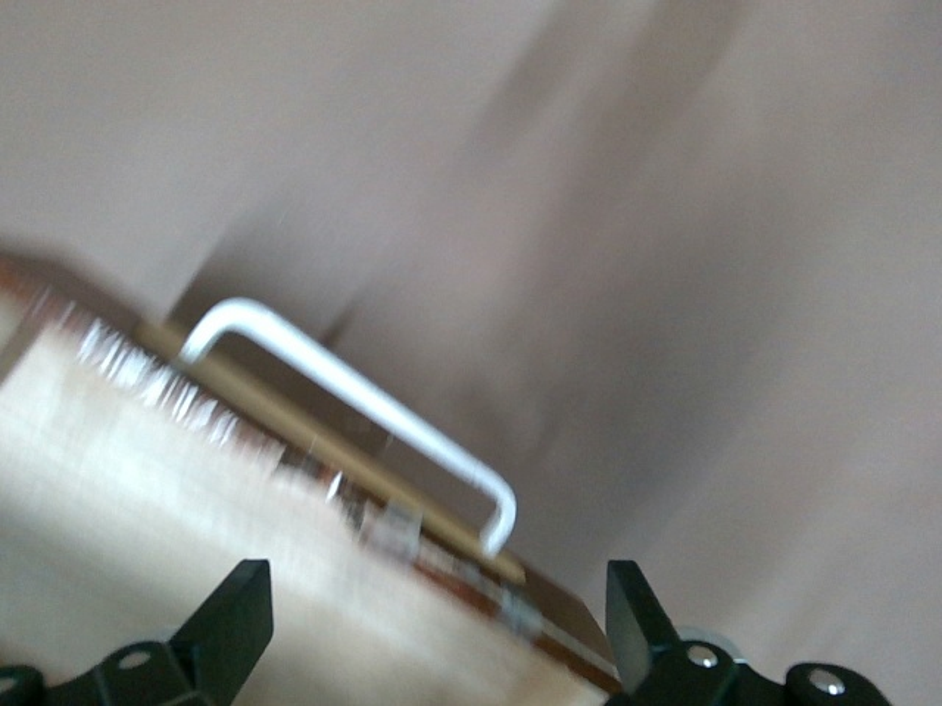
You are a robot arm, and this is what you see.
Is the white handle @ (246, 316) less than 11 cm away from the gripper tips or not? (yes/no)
No.
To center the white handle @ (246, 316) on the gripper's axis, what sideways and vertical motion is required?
9.1 cm left and 7.3 cm up.
